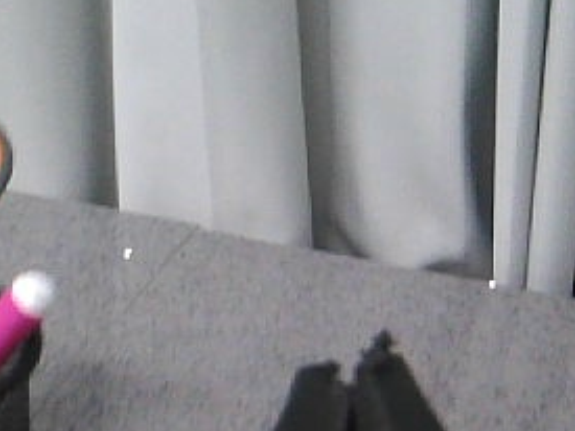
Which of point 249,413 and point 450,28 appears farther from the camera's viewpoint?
point 450,28

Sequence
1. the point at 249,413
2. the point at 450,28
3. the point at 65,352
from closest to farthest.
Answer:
the point at 249,413 < the point at 65,352 < the point at 450,28

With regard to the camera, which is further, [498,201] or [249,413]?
[498,201]

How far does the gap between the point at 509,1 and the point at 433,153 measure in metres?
0.11

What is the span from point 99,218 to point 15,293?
12.24 inches

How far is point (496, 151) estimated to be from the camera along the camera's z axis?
0.60 metres

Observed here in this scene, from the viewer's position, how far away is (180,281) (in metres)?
0.59

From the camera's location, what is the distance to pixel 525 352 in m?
0.55

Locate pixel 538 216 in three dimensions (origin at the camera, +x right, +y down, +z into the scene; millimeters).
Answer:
(151, 1, 609)

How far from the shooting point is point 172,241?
0.63 metres

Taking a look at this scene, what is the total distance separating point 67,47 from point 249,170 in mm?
140

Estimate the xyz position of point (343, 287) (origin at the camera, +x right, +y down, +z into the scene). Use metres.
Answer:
(0.033, 0.042, 0.594)

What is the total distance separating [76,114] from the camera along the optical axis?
2.189 ft

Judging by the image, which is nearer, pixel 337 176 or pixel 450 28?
pixel 450 28

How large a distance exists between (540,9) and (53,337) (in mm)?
314

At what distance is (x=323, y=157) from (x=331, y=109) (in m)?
0.03

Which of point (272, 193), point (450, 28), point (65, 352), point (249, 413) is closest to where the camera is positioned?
point (249, 413)

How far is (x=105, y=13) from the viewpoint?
0.65 m

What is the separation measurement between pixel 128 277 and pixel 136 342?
6.5 centimetres

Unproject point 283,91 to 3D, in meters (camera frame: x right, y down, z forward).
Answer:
(-0.003, -0.075, 0.611)

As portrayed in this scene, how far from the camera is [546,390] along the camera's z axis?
51.6cm

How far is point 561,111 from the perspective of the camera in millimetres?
579

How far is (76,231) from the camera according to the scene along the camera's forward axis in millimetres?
636
